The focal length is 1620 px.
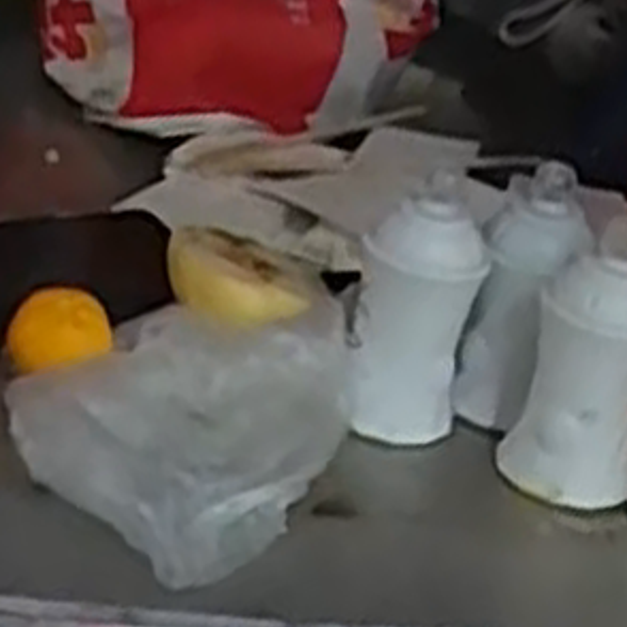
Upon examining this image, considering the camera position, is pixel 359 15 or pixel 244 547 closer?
pixel 244 547

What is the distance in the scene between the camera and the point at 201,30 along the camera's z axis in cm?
97.0

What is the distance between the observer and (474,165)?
952 mm

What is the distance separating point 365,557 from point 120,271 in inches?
12.80

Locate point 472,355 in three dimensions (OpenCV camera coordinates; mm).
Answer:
(71, 19, 726)

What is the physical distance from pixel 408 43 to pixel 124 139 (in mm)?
192

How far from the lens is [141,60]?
965 millimetres

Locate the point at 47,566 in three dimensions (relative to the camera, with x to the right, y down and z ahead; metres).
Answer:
(-0.102, 0.097, 0.618)

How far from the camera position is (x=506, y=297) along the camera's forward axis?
70.8cm

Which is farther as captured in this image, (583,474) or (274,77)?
(274,77)

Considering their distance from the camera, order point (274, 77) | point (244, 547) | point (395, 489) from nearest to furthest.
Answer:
point (244, 547), point (395, 489), point (274, 77)

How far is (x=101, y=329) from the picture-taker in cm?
70.5

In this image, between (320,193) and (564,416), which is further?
(320,193)

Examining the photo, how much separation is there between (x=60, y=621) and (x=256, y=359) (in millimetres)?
189

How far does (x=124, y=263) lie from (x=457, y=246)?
26.7 cm

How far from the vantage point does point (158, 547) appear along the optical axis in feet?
1.95

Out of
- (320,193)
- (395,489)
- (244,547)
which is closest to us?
(244,547)

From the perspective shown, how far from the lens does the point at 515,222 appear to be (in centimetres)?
71.9

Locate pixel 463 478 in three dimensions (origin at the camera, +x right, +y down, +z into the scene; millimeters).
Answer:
(65, 72, 708)

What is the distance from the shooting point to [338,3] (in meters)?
0.99

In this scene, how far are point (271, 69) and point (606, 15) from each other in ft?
1.10

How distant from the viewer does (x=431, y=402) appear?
71.1 centimetres

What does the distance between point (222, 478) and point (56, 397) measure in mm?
81
